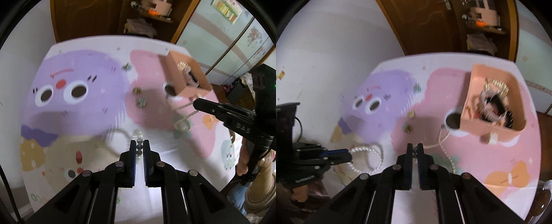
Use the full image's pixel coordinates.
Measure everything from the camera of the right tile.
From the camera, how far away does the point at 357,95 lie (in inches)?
16.04

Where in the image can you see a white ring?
(493,138)

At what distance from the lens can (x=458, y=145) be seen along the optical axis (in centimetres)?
17.8

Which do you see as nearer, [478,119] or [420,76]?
[478,119]

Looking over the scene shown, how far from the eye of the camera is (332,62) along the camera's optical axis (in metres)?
0.58

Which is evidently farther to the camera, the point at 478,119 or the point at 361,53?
the point at 361,53

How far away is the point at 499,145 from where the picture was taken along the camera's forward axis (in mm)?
147

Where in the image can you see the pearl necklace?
[440, 143]

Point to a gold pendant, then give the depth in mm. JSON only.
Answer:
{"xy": [411, 113], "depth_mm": 251}

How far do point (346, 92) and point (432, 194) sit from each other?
3.235 feet

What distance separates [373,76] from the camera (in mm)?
450

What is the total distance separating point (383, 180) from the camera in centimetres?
6.1

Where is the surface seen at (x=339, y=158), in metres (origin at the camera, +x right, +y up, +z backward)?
(-0.122, -0.064, -0.131)

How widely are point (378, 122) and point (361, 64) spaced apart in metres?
0.92

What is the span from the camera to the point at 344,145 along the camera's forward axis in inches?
11.01

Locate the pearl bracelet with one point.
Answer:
(372,159)

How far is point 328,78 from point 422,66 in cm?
78.5

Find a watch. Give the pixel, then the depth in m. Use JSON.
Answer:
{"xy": [495, 105], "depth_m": 0.174}

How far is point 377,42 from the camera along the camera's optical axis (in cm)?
93.4

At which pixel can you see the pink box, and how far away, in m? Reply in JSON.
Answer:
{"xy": [489, 128], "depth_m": 0.137}

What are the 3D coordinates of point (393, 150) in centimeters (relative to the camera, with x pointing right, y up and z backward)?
(-4.5, -6.9, -21.8)

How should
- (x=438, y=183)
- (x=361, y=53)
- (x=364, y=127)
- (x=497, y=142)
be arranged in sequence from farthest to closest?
(x=361, y=53) → (x=364, y=127) → (x=497, y=142) → (x=438, y=183)

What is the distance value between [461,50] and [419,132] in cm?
137.7
